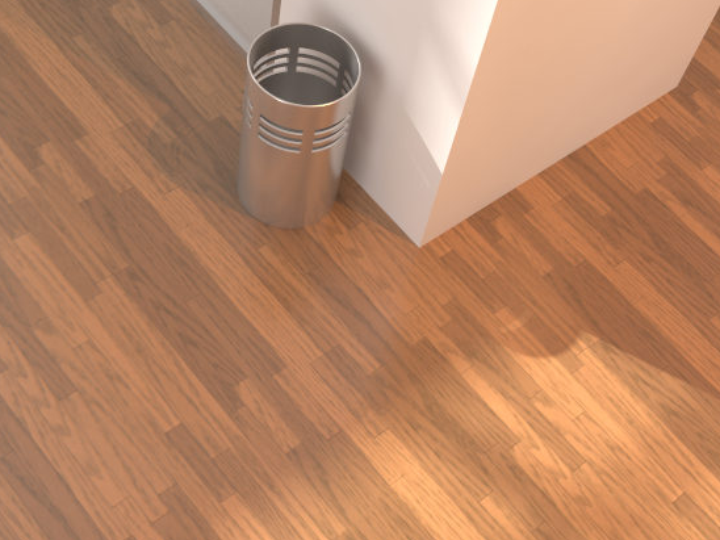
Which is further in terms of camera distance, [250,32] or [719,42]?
[719,42]

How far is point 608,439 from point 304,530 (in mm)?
735

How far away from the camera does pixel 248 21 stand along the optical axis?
3.03 m

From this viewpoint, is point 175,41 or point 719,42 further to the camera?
point 719,42

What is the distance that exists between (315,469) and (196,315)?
46cm

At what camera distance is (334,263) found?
9.21ft

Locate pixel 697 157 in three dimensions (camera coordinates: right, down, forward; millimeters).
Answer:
(929, -312, 3166)

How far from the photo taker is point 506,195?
300 cm

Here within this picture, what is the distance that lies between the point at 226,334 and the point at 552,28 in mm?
990

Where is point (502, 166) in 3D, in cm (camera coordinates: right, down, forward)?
(35, -25, 284)

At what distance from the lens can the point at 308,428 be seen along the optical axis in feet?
8.40

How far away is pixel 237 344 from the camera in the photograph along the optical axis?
2652mm

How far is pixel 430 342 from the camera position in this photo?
2.72 metres

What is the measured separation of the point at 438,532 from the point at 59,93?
1.45 m

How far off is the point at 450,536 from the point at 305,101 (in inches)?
42.6

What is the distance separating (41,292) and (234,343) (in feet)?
1.46

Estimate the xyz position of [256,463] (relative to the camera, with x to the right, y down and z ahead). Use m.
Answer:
(-0.22, 0.41, 2.50)

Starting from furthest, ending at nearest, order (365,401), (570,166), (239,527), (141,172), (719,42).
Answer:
(719,42) → (570,166) → (141,172) → (365,401) → (239,527)

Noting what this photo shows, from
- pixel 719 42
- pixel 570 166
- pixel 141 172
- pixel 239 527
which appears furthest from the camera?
pixel 719 42

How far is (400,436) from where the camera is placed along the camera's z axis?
2579 mm

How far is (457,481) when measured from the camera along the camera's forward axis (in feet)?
8.33

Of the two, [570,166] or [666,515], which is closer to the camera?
[666,515]

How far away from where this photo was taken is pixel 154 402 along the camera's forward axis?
8.36 ft
